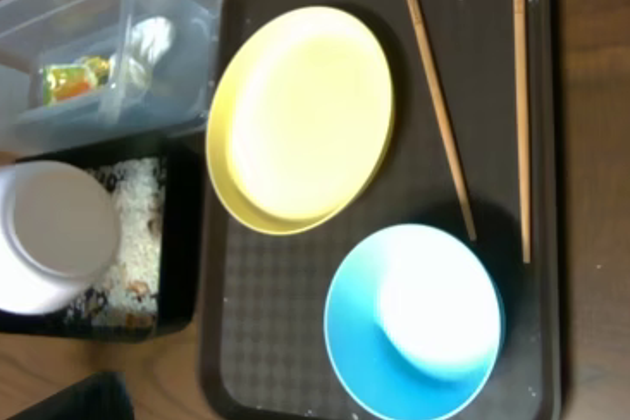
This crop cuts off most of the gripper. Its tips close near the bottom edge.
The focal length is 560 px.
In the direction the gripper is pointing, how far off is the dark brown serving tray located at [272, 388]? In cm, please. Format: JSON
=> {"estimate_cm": 26.7}
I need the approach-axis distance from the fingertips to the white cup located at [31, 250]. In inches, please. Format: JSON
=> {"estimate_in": 10.4}
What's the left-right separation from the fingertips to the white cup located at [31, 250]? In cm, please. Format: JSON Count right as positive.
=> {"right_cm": -25.4}
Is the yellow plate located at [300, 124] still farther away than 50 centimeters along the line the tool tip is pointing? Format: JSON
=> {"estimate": false}
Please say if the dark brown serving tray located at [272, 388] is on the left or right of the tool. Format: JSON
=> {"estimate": "left"}
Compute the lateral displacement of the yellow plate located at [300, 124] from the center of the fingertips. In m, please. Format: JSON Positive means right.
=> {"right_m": -0.080}
